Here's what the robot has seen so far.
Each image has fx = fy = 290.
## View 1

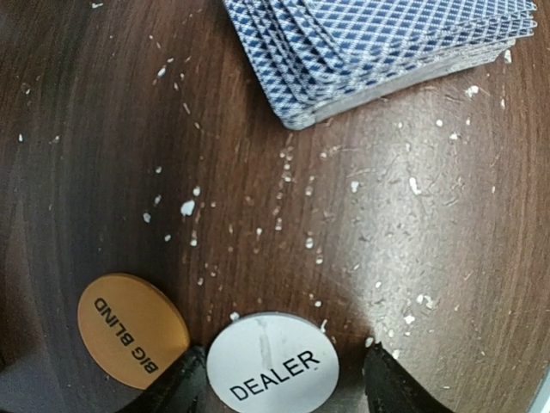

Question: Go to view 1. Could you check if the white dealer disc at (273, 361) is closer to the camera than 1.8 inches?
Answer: No

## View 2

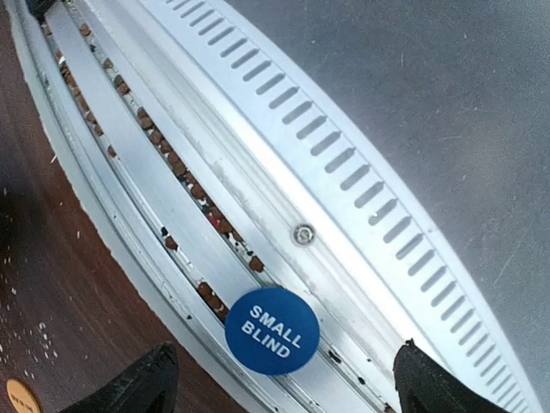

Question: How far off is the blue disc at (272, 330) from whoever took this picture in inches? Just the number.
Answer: 5.4

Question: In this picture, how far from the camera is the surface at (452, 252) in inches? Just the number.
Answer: 5.2

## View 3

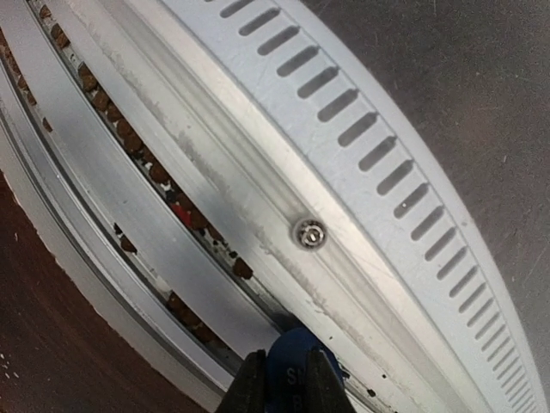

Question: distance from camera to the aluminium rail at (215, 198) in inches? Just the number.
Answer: 3.9

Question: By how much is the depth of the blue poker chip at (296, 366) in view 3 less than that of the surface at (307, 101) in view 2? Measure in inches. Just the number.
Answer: 2.4

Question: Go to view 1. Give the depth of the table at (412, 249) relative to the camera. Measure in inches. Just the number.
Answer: 3.6

